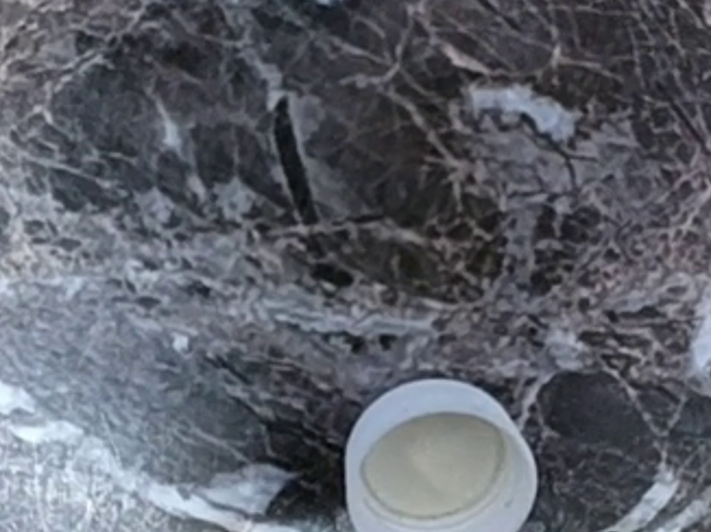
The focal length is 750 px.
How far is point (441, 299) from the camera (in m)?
0.103
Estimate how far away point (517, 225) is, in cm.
10.3
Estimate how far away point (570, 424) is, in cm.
10.8
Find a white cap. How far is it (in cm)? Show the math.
Pixel: (441, 465)
Edge pixels: (345, 473), (535, 473)
Size in pixels = 535 - 345 = 190 px
Physical size: about 2.7 cm
Depth = focal length * physical size / size in pixels = 750 * 2.7 / 190 = 10.7 cm
